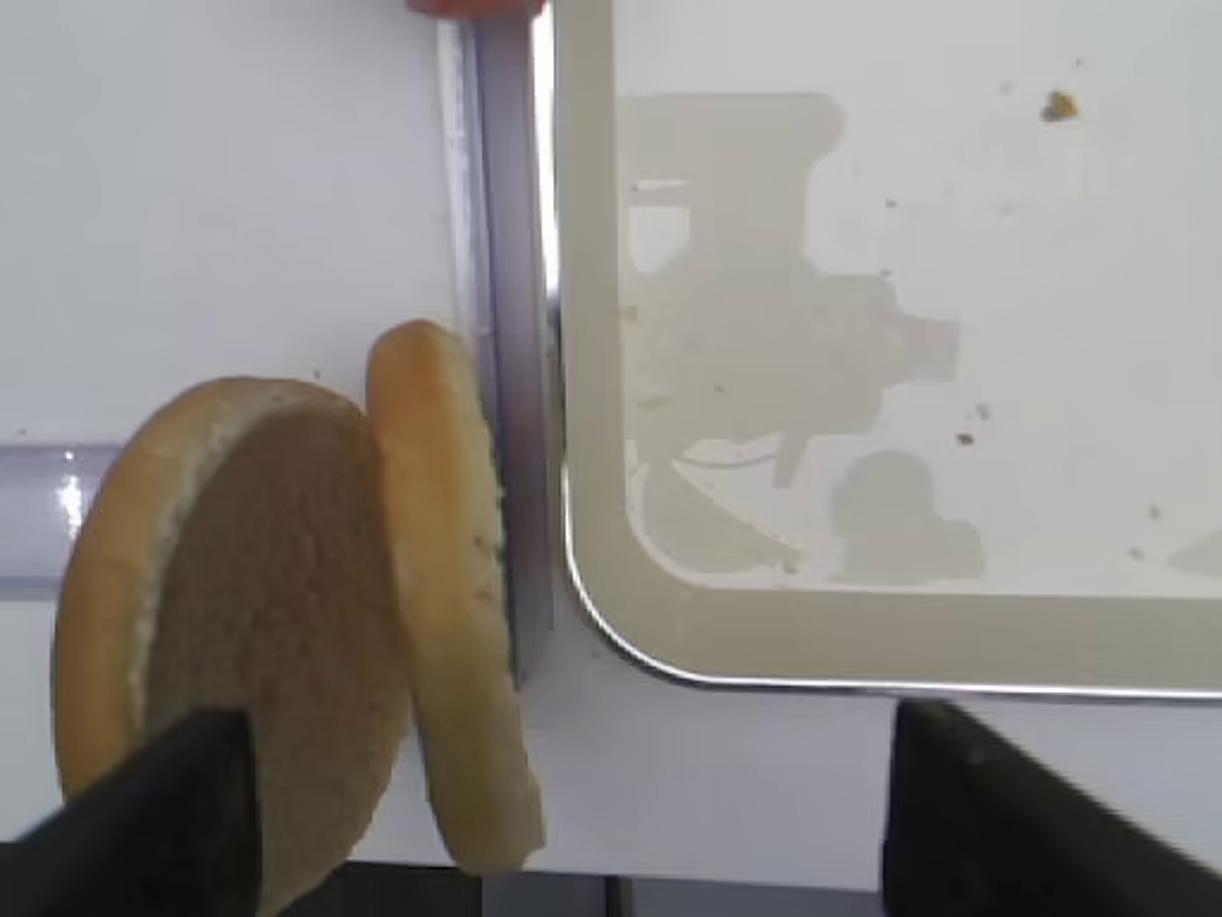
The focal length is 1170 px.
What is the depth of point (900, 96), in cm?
20.6
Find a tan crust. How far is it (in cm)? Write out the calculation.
Pixel: (426, 404)
Opposite edges: (414, 323), (499, 870)
Size in pixels = √((499 − 414)² + (870 − 323)²) = 554 px
Actual size ≈ 8.5 cm
Distance from the camera = focal length × actual size ÷ size in pixels = 1170 × 8.5 ÷ 554 = 18.0 cm
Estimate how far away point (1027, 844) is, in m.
0.09
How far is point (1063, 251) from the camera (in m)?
0.21
